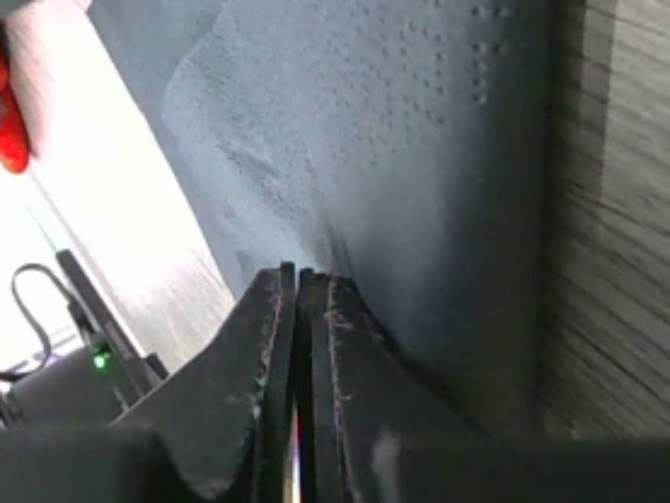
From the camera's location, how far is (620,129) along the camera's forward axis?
0.079 metres

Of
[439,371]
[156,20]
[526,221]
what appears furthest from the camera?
[156,20]

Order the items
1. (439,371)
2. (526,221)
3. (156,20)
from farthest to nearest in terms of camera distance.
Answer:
1. (156,20)
2. (439,371)
3. (526,221)

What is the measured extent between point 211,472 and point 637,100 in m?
0.044

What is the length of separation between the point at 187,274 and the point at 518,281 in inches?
7.96

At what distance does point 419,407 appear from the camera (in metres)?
0.091

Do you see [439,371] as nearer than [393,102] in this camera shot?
No

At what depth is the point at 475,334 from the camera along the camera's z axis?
109 mm

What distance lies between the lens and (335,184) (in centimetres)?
12.4

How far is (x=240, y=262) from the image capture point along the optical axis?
193 millimetres

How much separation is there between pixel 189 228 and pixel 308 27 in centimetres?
15.3

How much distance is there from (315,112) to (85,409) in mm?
432

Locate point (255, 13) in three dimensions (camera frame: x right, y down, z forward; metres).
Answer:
(-0.011, -0.032, 0.123)

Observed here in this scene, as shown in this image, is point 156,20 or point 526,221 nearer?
point 526,221

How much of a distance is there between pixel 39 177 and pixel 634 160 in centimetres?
51.1

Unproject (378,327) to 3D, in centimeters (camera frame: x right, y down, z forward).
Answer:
(0.6, 1.0, 12.7)

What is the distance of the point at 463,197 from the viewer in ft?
0.314

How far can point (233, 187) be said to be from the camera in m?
0.173

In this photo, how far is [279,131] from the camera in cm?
13.8

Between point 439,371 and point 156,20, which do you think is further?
point 156,20

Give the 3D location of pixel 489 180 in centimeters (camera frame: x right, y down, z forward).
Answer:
(1.5, -0.7, 9.1)

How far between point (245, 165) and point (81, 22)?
0.376ft

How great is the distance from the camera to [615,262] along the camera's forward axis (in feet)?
0.292
